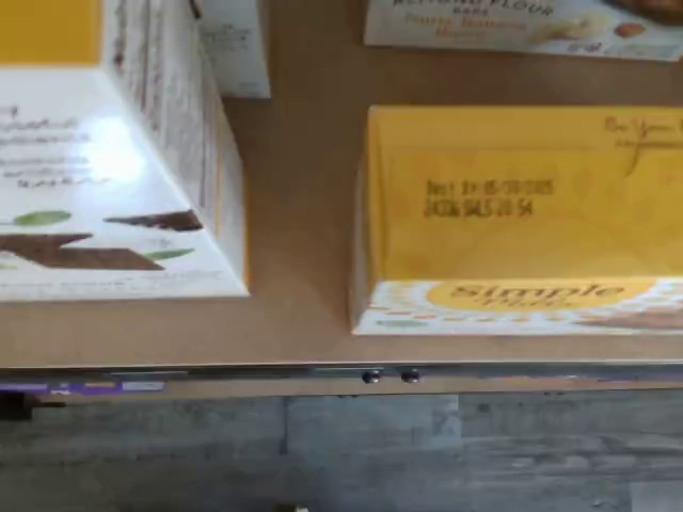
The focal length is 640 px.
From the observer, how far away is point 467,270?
153mm

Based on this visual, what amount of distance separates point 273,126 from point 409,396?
2.554 feet

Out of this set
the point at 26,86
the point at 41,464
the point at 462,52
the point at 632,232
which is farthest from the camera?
the point at 41,464

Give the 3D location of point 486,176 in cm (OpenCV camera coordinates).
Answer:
(3.3, -2.2, 15.8)

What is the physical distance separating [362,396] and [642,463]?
45.1cm

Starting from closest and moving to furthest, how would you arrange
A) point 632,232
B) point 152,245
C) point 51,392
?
point 632,232 < point 152,245 < point 51,392

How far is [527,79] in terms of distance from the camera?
12.44 inches

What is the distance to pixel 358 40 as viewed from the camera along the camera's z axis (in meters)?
0.315

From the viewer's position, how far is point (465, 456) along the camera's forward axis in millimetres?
1005

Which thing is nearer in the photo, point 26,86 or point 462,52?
point 26,86

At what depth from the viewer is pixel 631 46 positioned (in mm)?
313

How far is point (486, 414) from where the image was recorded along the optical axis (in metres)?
1.021

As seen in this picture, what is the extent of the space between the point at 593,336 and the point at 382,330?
101mm

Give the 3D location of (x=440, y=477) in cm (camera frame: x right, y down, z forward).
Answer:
(13.8, 32.3, 99.7)

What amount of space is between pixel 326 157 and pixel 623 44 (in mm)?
153

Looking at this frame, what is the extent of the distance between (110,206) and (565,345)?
211 millimetres

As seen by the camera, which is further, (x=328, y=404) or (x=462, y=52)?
(x=328, y=404)

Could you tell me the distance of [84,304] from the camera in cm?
28.4

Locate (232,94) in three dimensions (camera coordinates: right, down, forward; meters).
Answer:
(-0.055, -0.081, 0.301)

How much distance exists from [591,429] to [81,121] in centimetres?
104.4

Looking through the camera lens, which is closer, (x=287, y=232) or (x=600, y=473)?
(x=287, y=232)

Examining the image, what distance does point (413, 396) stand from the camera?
1.022 m

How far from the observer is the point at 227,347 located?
0.282 m
